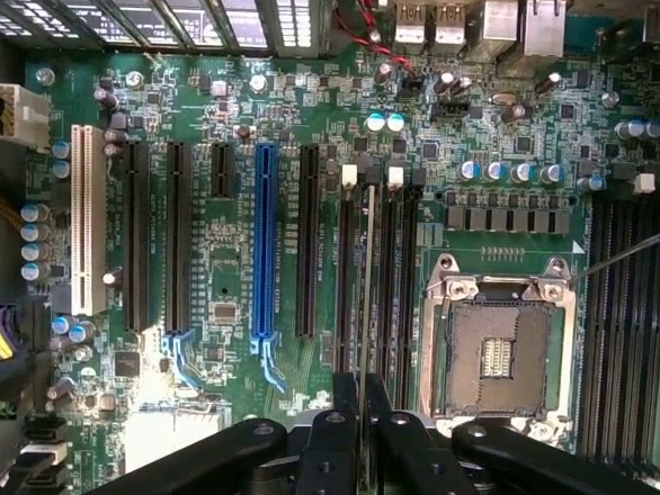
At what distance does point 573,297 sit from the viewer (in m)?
0.219

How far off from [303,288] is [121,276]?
8.6 cm

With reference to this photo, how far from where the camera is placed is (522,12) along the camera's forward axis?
187 mm

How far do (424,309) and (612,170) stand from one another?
0.372 ft

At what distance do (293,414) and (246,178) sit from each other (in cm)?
11.8

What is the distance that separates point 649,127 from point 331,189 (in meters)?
0.153

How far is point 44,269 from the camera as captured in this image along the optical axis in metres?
0.205

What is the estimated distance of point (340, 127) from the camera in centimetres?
21.2

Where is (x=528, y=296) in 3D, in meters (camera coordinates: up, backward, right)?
(-0.024, -0.218, 0.098)

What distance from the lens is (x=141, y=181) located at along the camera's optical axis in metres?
0.204

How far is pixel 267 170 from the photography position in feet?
0.665

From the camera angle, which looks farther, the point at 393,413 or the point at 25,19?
the point at 25,19

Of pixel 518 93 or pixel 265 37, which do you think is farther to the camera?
pixel 518 93

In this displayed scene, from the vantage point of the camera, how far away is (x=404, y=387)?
217 mm

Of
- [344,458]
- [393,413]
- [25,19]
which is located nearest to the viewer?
[344,458]

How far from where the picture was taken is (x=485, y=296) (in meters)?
0.217

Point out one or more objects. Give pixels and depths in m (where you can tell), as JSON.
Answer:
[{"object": "empty processor socket", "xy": [499, 350], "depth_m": 0.219}, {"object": "ram", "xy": [368, 282]}]

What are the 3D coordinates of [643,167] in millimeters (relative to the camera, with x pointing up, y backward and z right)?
(39, -215, 152)
